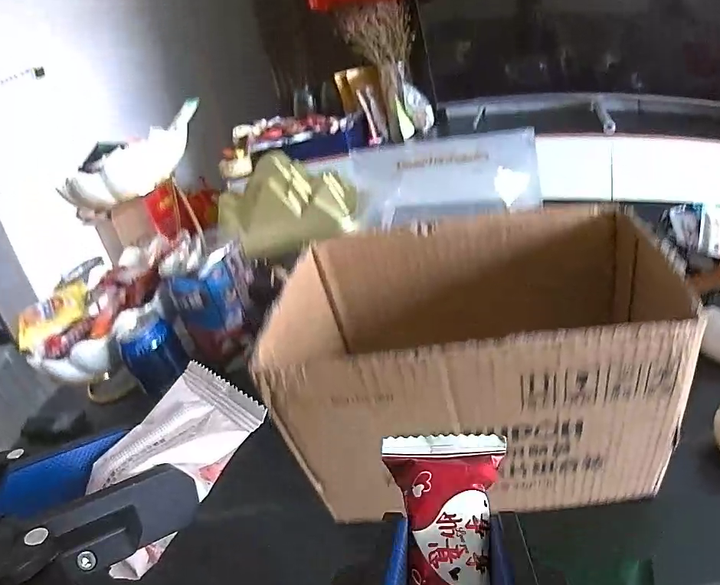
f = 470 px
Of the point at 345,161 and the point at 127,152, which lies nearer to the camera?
the point at 127,152
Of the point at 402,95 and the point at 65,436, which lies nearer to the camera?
the point at 65,436
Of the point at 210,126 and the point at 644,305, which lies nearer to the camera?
the point at 644,305
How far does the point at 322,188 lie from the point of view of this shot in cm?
54.4 centimetres
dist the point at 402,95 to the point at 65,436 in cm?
138.6 centimetres
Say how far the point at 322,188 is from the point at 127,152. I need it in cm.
25.3 centimetres
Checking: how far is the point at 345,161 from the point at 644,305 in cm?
129.6 centimetres
